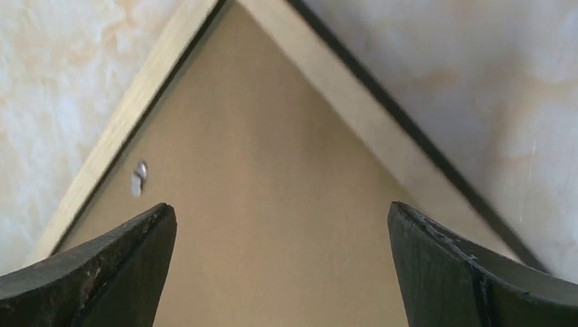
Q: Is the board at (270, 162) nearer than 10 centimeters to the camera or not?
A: No.
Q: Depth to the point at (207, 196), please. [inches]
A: Maybe 9 inches.
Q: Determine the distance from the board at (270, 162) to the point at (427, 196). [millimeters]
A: About 77 millimeters, straight-line.
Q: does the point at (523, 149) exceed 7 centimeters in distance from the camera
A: Yes.
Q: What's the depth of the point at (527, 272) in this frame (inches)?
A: It's about 3 inches away.
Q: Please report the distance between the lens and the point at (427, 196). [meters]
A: It's about 0.17 meters away.
